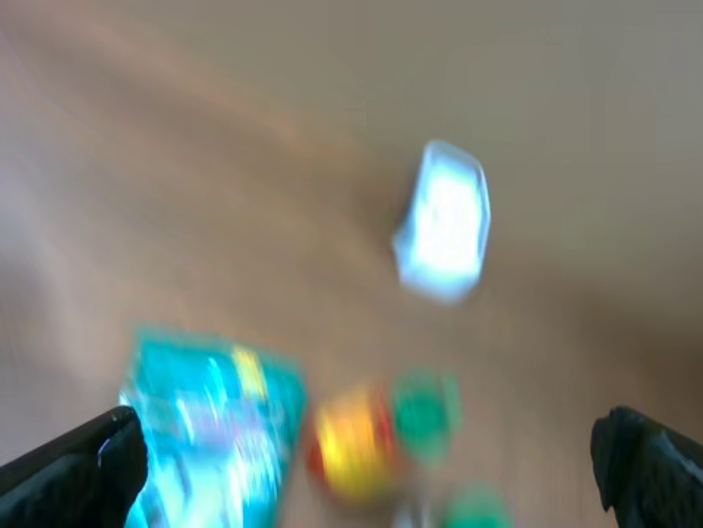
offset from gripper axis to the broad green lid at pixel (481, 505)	right: 10.4 centimeters / down: 35.0 centimeters
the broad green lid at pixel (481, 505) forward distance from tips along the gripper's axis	24.7 centimeters
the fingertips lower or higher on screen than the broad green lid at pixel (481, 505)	higher
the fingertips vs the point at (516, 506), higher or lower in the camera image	higher
